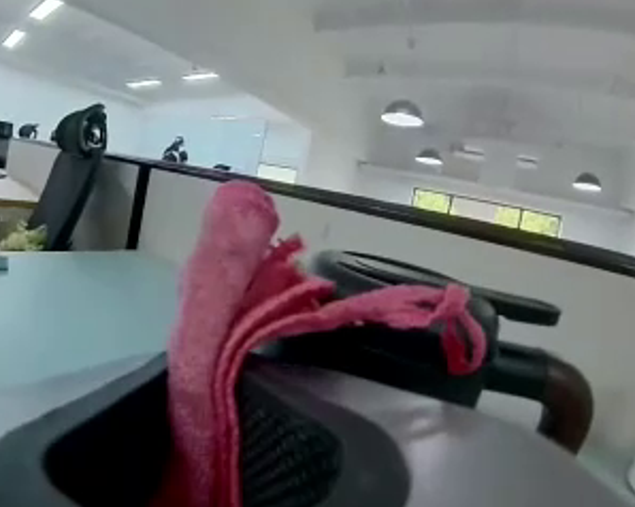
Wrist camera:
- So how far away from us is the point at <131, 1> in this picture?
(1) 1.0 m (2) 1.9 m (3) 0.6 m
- 2
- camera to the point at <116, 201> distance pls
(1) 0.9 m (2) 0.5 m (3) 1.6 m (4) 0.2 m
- 1
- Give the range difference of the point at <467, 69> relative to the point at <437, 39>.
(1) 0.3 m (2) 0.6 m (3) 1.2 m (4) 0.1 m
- 2
